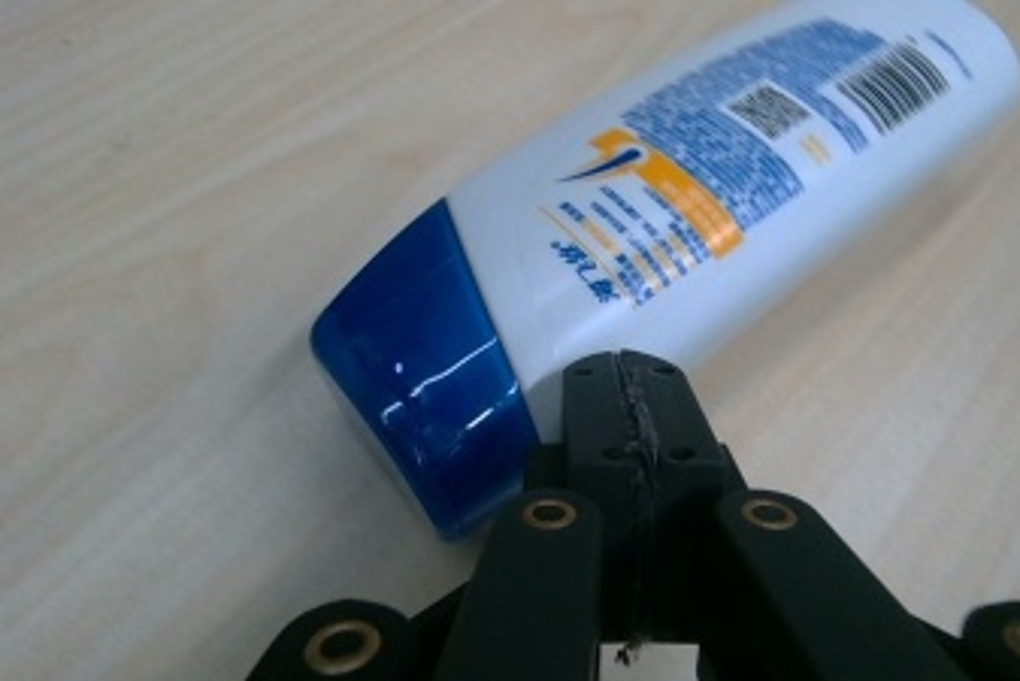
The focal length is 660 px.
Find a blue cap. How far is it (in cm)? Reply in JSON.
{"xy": [407, 343], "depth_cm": 10.9}
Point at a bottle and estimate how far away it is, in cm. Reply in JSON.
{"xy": [637, 231], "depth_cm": 11.7}
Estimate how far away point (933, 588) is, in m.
0.14
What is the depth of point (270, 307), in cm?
13.8
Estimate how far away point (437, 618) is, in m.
0.06
